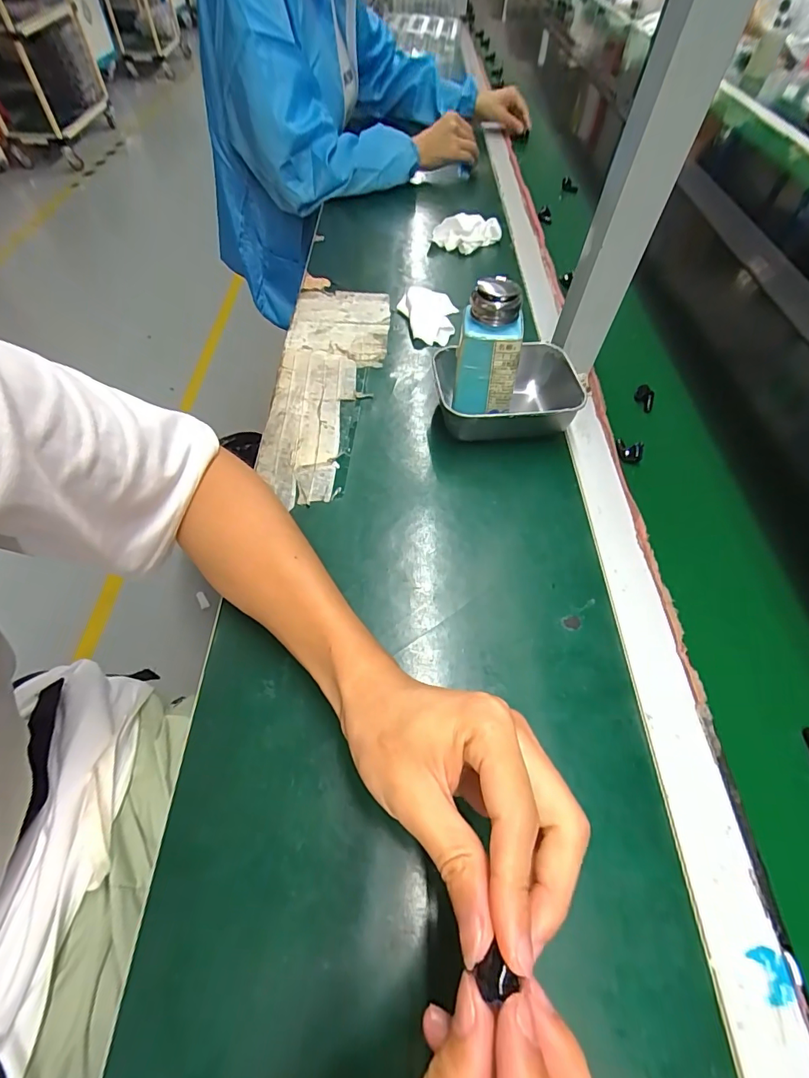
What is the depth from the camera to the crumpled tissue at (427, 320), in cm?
56.0
